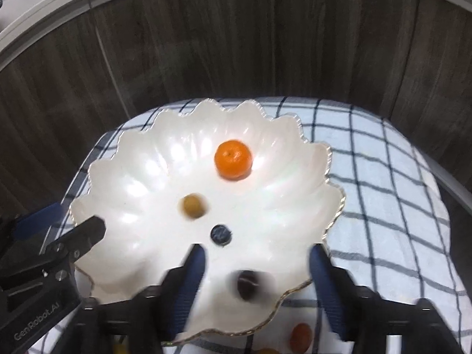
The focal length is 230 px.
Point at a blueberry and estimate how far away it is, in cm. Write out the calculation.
Position in the image: (221, 234)
Endpoints: (213, 227), (229, 243)
Apparent size = √((229 - 213)² + (243 - 227)²) = 23 px
Physical size ≈ 2.3 cm
Depth = focal length × physical size / apparent size = 230 × 2.3 / 23 = 23.0 cm
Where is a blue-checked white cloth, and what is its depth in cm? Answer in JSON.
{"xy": [381, 191], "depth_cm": 25.8}
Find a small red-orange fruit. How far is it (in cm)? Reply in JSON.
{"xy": [301, 337], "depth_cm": 15.8}
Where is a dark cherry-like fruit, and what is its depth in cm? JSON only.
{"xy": [247, 284], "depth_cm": 19.1}
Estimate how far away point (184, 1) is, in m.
0.345
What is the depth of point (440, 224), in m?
0.216
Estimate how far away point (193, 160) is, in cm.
30.0
